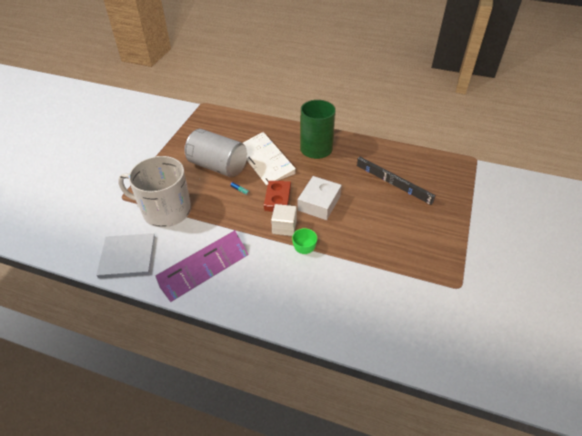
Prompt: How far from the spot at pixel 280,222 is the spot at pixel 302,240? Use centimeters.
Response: 5.4 cm

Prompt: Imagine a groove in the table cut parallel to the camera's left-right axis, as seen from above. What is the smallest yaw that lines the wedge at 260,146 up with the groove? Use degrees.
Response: 60°

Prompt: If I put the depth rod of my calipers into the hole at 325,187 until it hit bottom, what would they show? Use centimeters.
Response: 0.5 cm

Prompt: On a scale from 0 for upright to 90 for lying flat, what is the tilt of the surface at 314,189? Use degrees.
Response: 89°

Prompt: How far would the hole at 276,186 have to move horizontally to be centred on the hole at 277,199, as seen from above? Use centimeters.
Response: 3.5 cm

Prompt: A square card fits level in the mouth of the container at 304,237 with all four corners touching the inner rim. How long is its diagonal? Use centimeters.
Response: 4.2 cm

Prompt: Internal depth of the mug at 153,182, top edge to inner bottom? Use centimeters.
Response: 8.6 cm

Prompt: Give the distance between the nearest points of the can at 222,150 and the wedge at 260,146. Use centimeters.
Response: 1.7 cm

